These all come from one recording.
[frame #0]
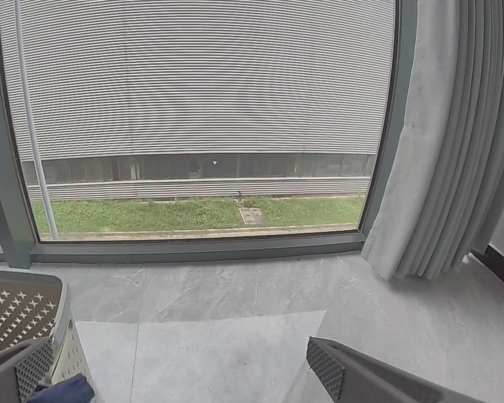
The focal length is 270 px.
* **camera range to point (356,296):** 96.4 cm
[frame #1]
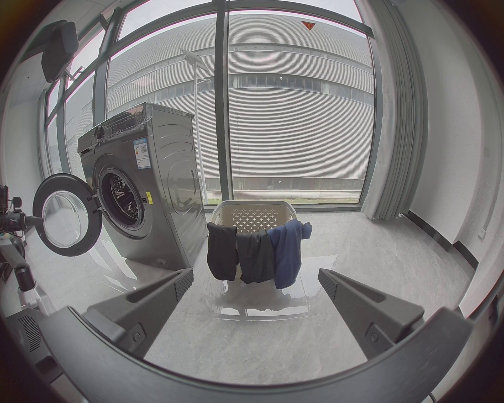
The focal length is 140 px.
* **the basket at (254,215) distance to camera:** 76.8 cm
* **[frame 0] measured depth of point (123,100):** 78.7 cm
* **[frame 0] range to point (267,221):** 114.8 cm
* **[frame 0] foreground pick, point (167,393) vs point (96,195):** Point (167,393)
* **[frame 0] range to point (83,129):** 78.2 cm
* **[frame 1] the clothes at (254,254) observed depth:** 51.2 cm
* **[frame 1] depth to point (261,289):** 60.8 cm
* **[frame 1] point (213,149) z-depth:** 111.7 cm
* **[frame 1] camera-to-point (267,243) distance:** 49.4 cm
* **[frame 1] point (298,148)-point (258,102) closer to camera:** Point (258,102)
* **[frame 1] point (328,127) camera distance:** 103.3 cm
